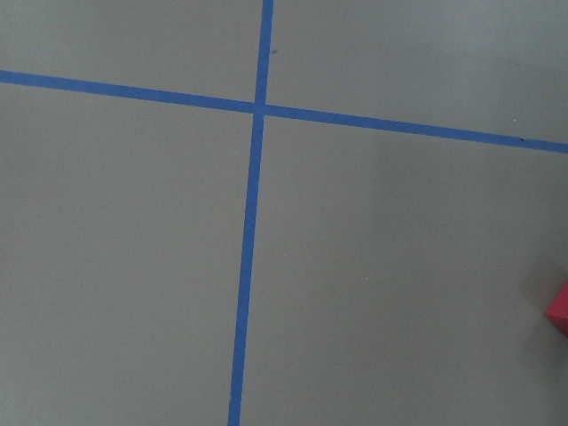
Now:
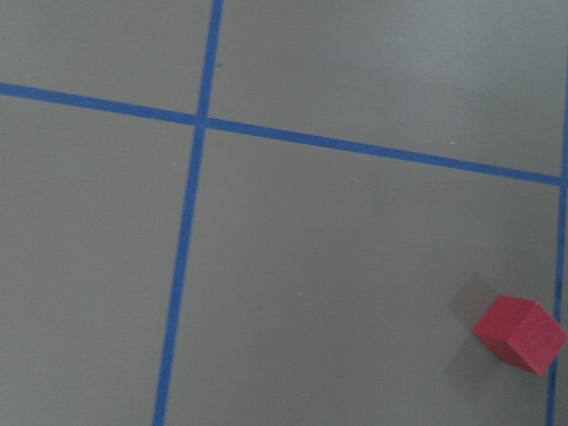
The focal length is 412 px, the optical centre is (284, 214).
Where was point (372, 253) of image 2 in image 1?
[437, 236]
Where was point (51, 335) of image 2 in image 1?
[123, 328]
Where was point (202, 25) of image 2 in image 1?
[257, 12]
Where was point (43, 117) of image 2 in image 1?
[106, 111]
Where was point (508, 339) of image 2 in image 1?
out of view
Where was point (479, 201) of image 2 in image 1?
[545, 179]
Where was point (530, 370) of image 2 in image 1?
out of view
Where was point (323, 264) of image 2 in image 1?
[388, 250]
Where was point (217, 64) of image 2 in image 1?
[273, 50]
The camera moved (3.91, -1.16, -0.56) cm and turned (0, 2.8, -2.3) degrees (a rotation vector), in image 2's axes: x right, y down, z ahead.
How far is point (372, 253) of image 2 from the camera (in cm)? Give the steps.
Same point in image 1: (437, 236)
Lens distortion: small
Corrected for the turn = (437, 236) rotated by (0, -2.8, 2.3) degrees = (414, 241)
Shift in x = 414 − 372 = 42 px
Pixels from centre = 414 − 284 = 130 px
Depth = (focal length × move right − pixels from centre × move ahead) / shift = (412 × 3.91 − 130 × (-0.56)) / 42 = (1610.92 − (-72.8)) / 42 = 1683.72 / 42 = 40.1 cm
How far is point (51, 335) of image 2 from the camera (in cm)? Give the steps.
Same point in image 1: (123, 328)
Lens distortion: small
Corrected for the turn = (123, 328) rotated by (0, -2.8, 2.3) degrees = (95, 323)
Shift in x = 95 − 51 = 44 px
Pixels from centre = 95 − 284 = -189 px
Depth = (focal length × move right − pixels from centre × move ahead) / shift = (412 × 3.91 − (-189) × (-0.56)) / 44 = (1610.92 − 105.84) / 44 = 1505.08 / 44 = 34.2 cm
